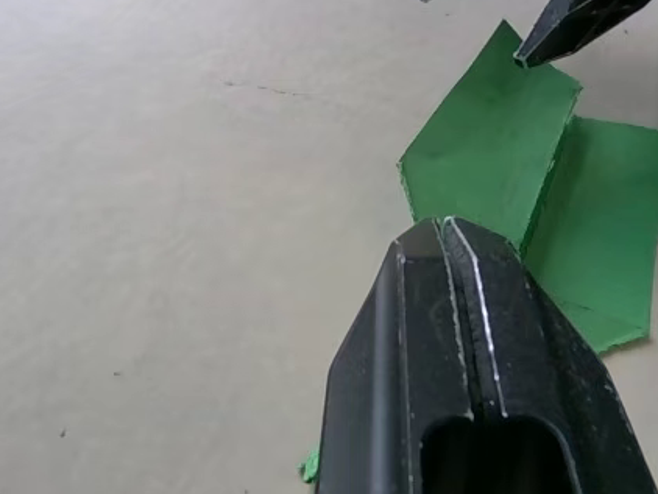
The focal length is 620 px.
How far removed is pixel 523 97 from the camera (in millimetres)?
193

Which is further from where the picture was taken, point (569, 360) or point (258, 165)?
point (258, 165)

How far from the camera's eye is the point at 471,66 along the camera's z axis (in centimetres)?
19.8

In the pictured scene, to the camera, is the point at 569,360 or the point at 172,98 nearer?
the point at 569,360

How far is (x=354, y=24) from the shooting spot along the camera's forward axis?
0.23m

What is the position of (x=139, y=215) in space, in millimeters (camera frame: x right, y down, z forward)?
(-53, -9, 178)

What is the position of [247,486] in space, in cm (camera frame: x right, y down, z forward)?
(-1.8, 5.2, 14.1)

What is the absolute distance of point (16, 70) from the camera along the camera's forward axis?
0.678 ft

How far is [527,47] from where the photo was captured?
0.17 metres

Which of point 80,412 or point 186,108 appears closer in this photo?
point 80,412

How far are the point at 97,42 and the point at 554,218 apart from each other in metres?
0.17

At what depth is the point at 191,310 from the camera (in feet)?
0.54

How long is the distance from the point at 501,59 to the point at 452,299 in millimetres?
153

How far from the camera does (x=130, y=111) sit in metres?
0.20

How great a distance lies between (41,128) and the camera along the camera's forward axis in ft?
0.64

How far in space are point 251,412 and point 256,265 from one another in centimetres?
4.1

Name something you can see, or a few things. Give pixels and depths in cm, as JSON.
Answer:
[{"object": "rough paper airplane", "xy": [534, 186], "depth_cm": 17.8}]
